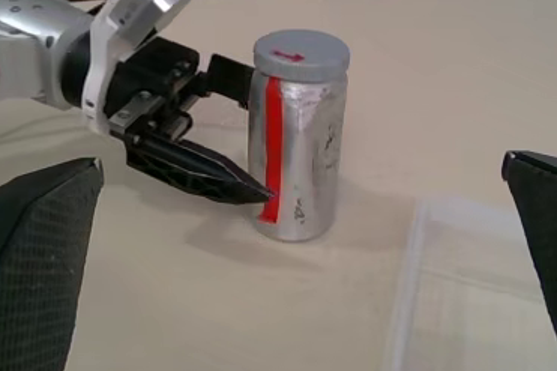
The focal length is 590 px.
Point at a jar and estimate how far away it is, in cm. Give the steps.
Location: (298, 137)
Edges: (284, 240), (303, 30)
Size in pixels = √((303 - 284)² + (240 - 30)²) = 211 px
Actual size ≈ 11.7 cm
Depth = focal length × actual size / size in pixels = 590 × 11.7 / 211 = 32.7 cm
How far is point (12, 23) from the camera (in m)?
0.33
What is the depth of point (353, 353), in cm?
27.1
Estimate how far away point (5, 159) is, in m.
0.39
